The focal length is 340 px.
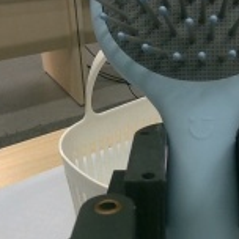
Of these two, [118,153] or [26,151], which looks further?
[26,151]

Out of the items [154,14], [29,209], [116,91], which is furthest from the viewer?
[116,91]

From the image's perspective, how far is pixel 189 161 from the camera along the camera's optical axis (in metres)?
0.093

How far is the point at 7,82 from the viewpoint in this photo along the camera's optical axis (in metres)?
2.143

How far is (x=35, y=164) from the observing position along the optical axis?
1.342 ft

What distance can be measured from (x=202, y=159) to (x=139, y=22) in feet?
0.137

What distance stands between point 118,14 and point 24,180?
0.954ft

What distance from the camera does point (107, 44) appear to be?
9.9 cm

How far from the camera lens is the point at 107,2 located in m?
0.098

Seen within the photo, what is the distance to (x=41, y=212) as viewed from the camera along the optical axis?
0.319 m

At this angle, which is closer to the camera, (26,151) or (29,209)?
(29,209)

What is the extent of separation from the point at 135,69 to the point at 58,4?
1.549 metres

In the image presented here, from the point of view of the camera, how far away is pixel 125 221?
67 mm

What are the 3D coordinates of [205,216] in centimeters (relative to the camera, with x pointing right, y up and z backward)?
(2.4, -2.7, -9.1)

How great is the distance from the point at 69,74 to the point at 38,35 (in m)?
0.353

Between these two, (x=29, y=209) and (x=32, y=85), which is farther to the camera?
(x=32, y=85)

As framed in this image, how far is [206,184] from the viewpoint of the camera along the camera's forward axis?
0.092 meters

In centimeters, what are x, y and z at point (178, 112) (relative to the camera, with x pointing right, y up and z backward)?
(1.7, 0.2, -9.4)

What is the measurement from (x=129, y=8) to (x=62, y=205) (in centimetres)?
26.2

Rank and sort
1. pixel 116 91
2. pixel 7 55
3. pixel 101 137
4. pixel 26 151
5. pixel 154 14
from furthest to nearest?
1. pixel 116 91
2. pixel 7 55
3. pixel 26 151
4. pixel 101 137
5. pixel 154 14

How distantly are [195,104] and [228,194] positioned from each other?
0.027m

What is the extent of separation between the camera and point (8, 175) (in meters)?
0.393

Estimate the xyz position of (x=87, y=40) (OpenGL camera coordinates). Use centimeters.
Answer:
(-14.8, 38.2, -169.0)
